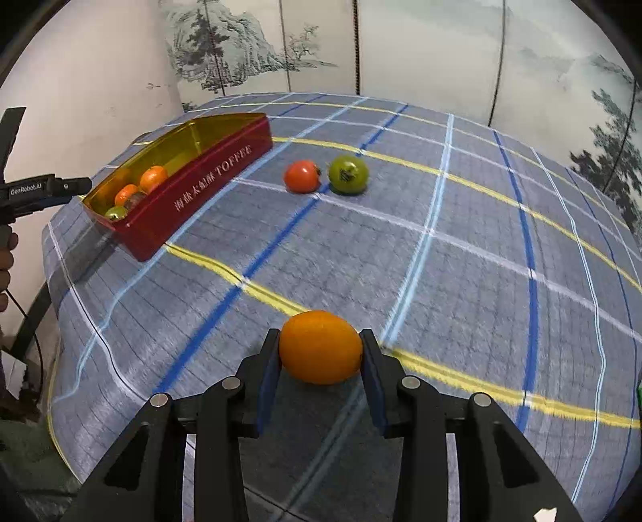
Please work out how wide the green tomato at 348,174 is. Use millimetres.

35 millimetres

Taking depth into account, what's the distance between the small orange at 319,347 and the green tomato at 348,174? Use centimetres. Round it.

16 centimetres

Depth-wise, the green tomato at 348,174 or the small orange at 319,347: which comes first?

The small orange

